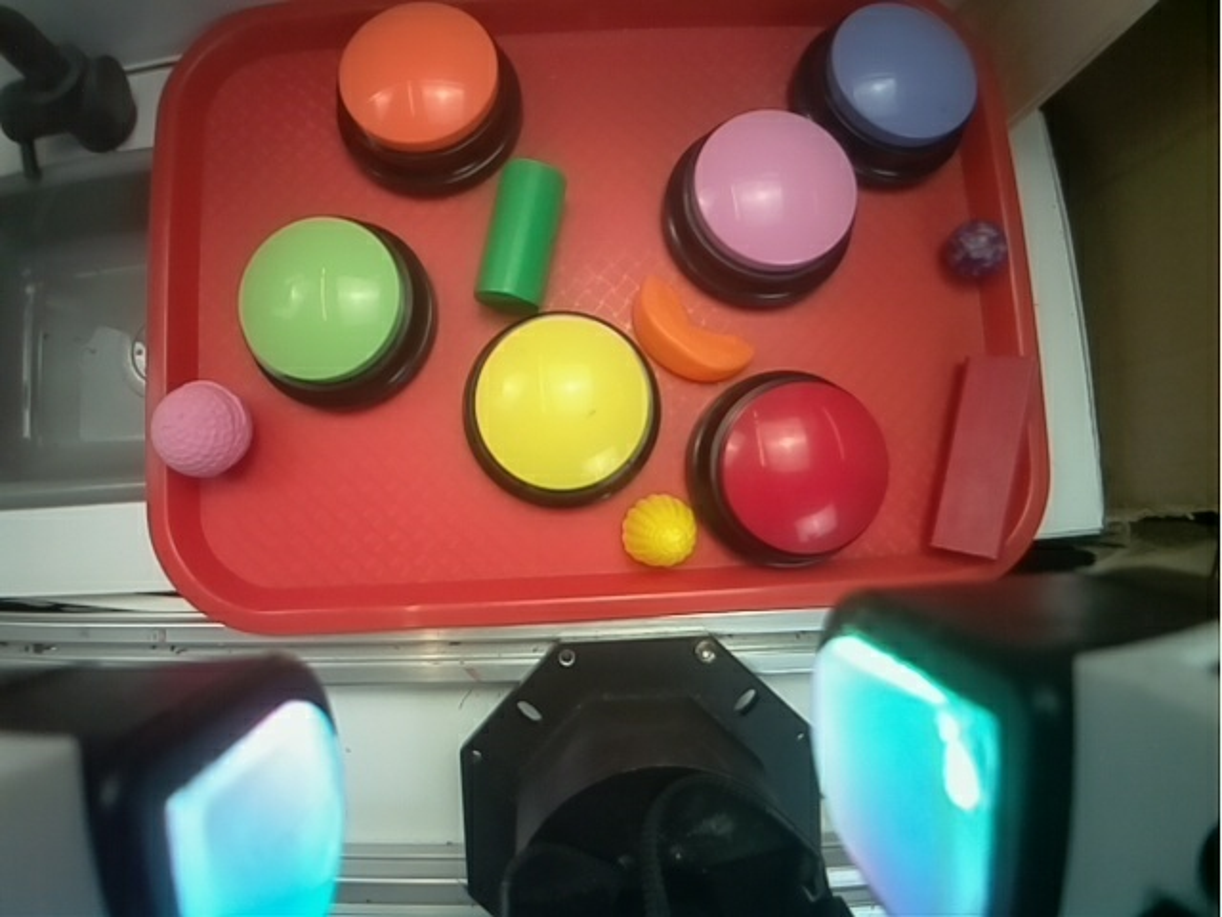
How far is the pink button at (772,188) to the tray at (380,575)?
23.9 centimetres
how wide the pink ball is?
4.3 centimetres
